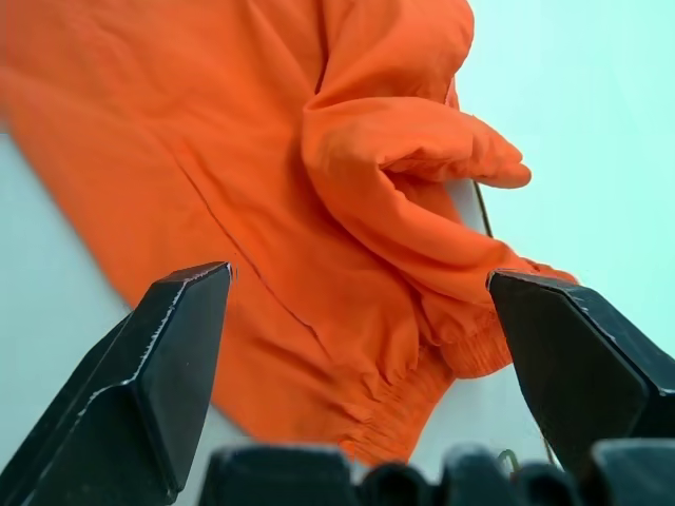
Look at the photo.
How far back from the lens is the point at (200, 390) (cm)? 7.8 cm.
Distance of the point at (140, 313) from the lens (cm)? 6.7 cm.
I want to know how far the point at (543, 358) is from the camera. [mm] 77 mm.
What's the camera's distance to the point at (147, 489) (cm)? 6.3 cm.
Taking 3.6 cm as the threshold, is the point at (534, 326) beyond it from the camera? Yes.
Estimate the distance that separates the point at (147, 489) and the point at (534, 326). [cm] 7.4 cm.
